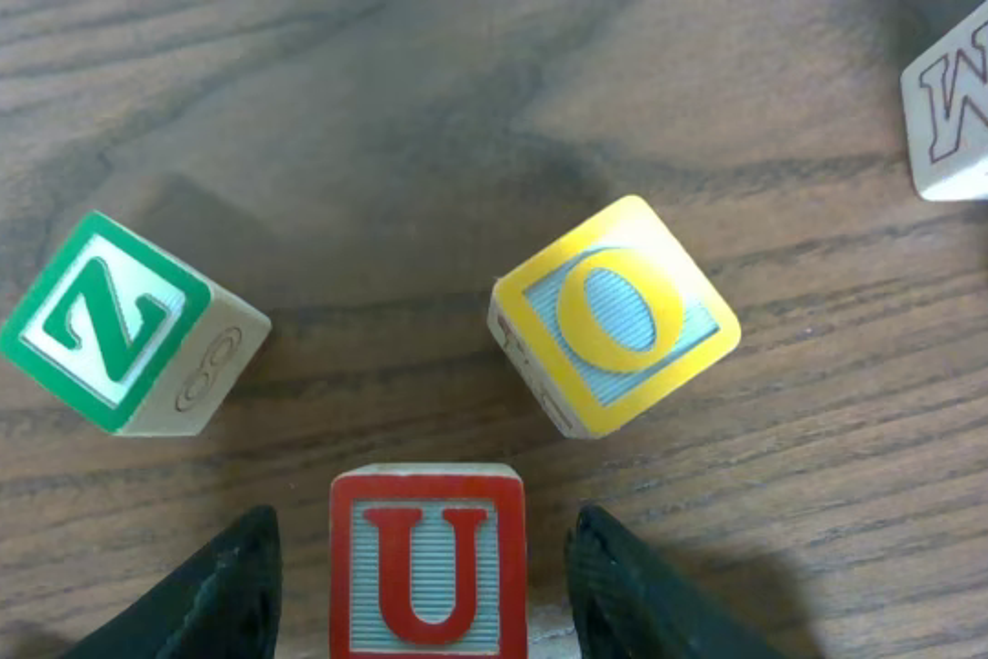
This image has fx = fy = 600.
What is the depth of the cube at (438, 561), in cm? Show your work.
Physical size ~ 2.9 cm
Opposite edges: (332, 561), (524, 561)
Size in pixels = 524 - 332 = 192 px
Depth = focal length * physical size / size in pixels = 600 * 2.9 / 192 = 9.1 cm
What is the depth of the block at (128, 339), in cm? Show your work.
Physical size ~ 3.0 cm
Opposite edges: (80, 411), (181, 263)
Size in pixels = sqrt((181 - 80)**2 + (411 - 263)**2) = 179 px
Depth = focal length * physical size / size in pixels = 600 * 3.0 / 179 = 10.1 cm
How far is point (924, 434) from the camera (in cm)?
11.4
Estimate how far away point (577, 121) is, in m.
0.131
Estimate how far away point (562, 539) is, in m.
0.117
